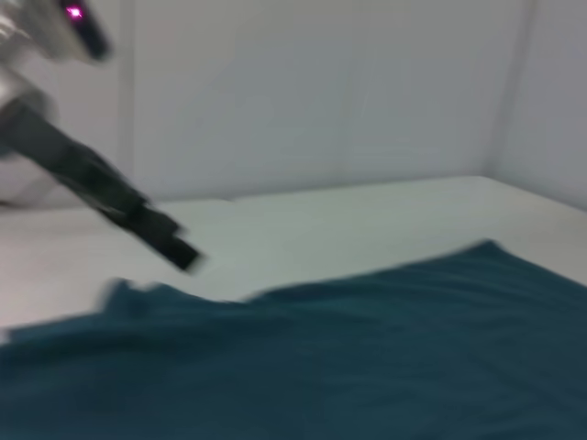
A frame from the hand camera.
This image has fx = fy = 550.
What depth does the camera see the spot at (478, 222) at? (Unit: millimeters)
Approximately 892 millimeters.

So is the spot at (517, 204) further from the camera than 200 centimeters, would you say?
No.

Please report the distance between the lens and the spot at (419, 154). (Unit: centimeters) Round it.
Approximately 108 centimeters.

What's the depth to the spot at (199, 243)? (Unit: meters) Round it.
Approximately 0.71 meters.

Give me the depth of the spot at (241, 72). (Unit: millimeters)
Approximately 840 millimeters.

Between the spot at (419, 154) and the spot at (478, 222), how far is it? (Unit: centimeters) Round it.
Approximately 23 centimeters.

